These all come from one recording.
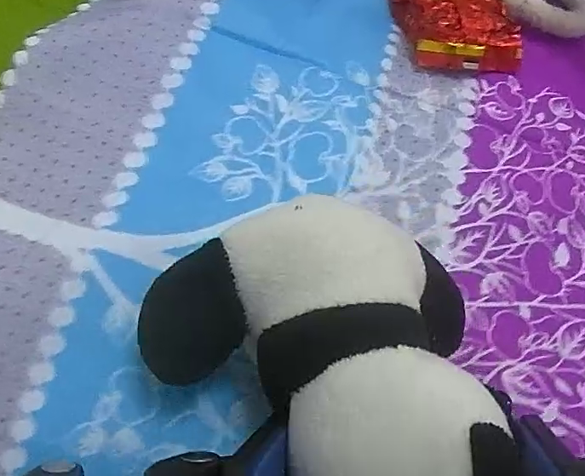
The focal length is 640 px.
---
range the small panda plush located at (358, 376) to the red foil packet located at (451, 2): 21.5 cm
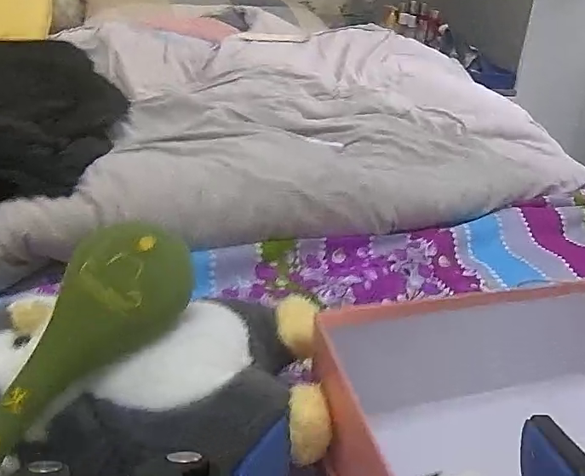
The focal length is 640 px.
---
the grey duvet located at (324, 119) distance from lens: 101.7 cm
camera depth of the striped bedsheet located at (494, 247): 80.6 cm
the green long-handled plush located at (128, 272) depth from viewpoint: 46.1 cm
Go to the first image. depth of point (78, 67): 23.2 cm
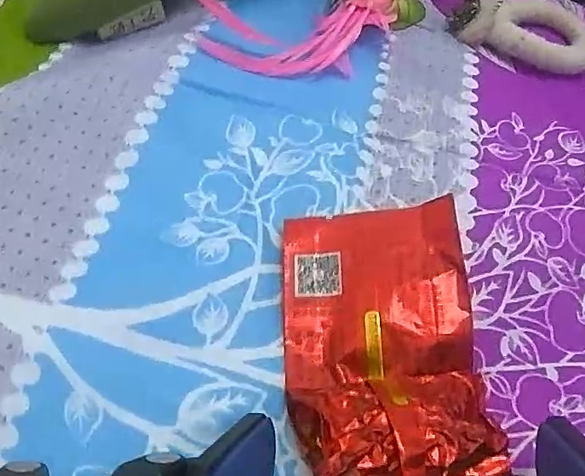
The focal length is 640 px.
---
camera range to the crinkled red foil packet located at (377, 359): 17.5 cm
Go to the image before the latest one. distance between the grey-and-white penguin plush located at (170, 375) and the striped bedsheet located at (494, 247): 51.1 cm
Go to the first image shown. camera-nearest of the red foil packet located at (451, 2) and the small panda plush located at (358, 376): the small panda plush
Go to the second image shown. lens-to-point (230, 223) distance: 71.6 cm
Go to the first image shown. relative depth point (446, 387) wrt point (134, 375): -5.9 cm
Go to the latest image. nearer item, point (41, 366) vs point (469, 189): point (41, 366)
